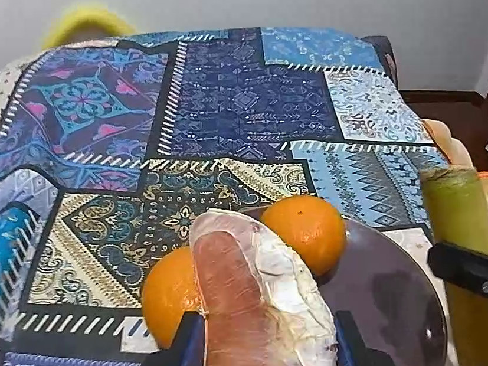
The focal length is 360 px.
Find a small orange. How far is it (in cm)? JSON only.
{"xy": [309, 224], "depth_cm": 24.2}
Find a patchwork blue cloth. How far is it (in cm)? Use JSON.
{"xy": [328, 48], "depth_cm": 49.9}
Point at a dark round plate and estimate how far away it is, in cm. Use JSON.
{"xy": [394, 304], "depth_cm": 25.0}
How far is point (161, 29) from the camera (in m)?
1.081
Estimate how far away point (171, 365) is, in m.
0.088
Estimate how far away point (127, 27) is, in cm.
102.1
